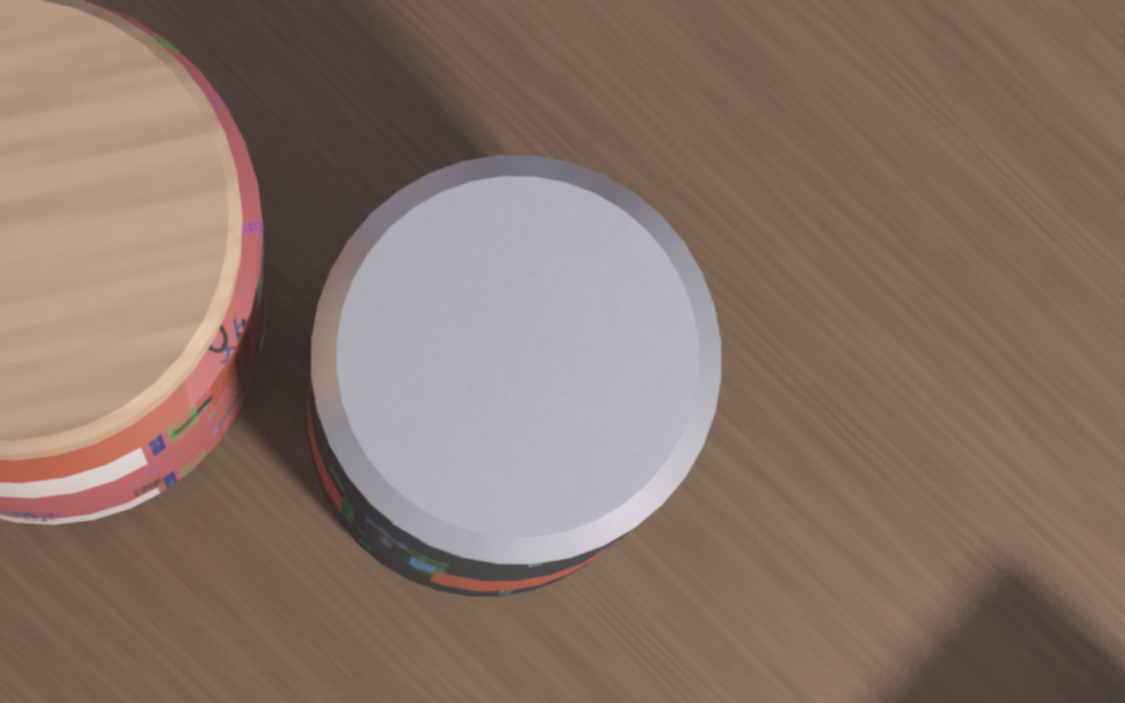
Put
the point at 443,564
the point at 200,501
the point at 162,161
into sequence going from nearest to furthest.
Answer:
the point at 162,161 < the point at 443,564 < the point at 200,501

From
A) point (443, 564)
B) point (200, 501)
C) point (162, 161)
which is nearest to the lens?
point (162, 161)

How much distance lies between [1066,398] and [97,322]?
22.0 cm

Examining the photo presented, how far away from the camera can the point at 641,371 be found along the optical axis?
0.682m

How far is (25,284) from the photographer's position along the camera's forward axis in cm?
66.7

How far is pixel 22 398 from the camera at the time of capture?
66.5cm

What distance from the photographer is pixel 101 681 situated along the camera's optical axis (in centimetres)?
79.2

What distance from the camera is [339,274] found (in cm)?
68.2

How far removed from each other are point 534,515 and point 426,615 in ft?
0.404

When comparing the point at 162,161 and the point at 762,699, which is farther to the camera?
the point at 762,699

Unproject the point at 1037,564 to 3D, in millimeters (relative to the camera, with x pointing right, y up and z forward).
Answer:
(90, -40, 806)

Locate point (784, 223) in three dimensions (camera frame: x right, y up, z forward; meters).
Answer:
(0.042, 0.024, 0.809)

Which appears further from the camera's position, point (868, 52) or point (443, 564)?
point (868, 52)

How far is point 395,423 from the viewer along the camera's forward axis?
2.225 ft

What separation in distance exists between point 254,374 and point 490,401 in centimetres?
11.9

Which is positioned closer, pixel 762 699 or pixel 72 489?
pixel 72 489

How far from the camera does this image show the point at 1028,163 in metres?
0.813

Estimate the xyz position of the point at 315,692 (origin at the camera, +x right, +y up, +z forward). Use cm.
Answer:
(-4.6, -6.3, 79.5)

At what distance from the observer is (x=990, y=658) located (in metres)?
0.803

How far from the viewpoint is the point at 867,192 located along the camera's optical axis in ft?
2.660

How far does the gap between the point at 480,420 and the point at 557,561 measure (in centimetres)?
2.7

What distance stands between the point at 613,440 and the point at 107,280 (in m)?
0.084

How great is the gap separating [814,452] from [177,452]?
13.2 centimetres
